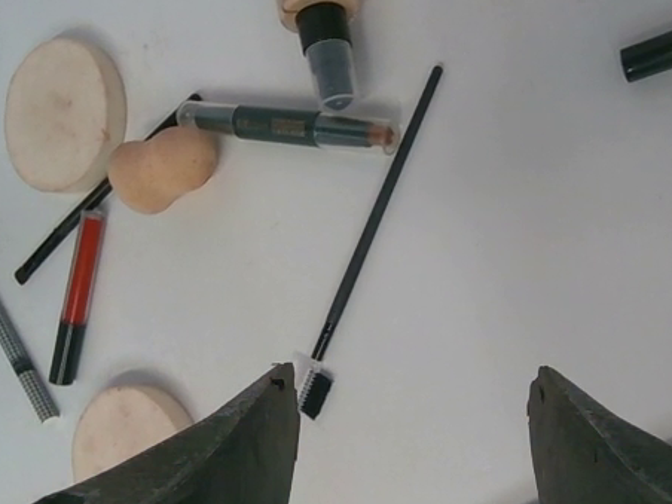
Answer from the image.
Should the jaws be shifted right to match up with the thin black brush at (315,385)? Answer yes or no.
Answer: No
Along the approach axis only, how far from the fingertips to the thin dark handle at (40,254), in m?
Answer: 0.187m
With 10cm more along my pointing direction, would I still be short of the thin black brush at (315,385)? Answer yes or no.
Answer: No
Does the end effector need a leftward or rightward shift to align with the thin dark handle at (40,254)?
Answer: Left
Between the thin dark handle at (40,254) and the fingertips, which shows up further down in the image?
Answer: The fingertips
